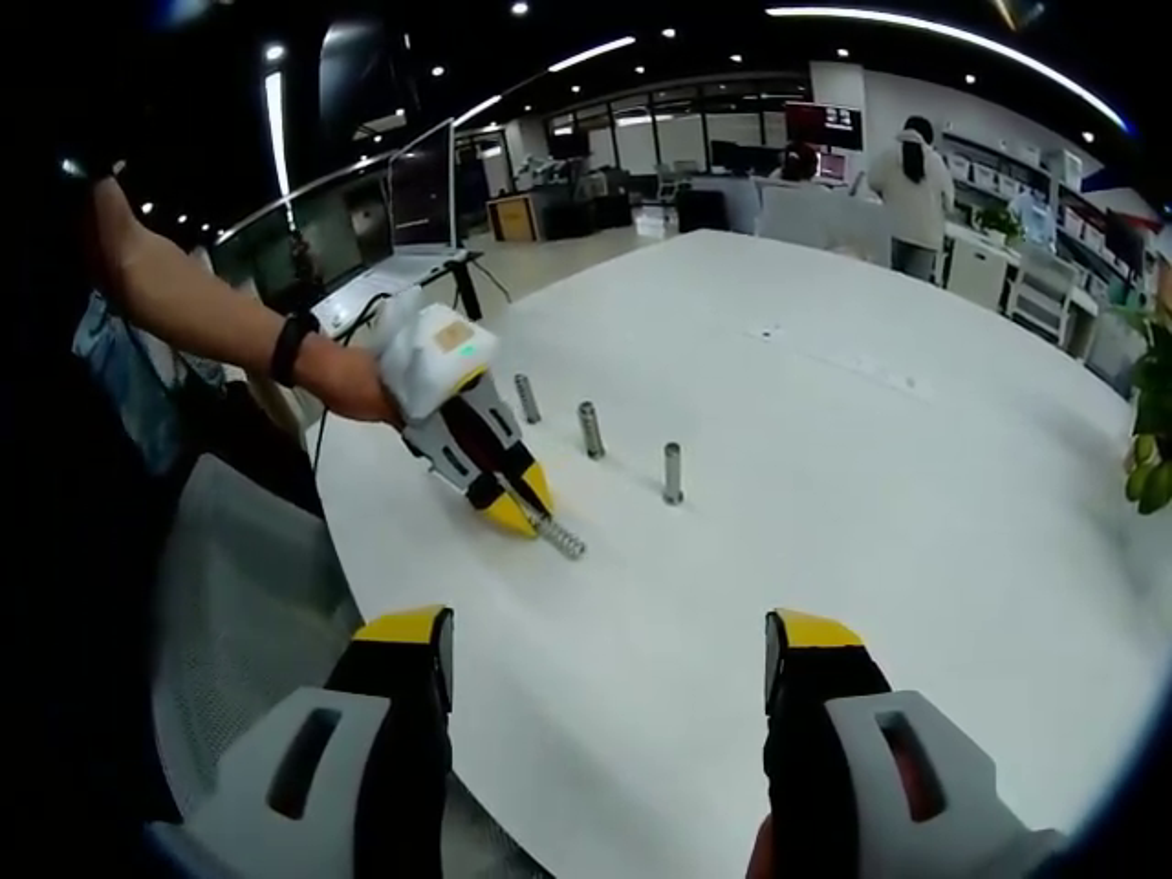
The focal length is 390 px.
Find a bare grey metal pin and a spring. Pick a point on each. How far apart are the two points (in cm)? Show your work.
Bare grey metal pin: pixel (588, 416), depth ~ 33.0 cm
Spring: pixel (559, 535), depth ~ 29.8 cm
Gap in the image plane ~ 9.8 cm
Depth gap = 33.0 - 29.8 = 3.2 cm
Total distance = sqrt(gap in the image plane**2 + depth gap**2) = sqrt(9.8**2 + 3.2**2) = 10.3 cm
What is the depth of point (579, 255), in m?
3.708
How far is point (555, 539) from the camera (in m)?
0.297
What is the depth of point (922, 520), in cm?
24.3
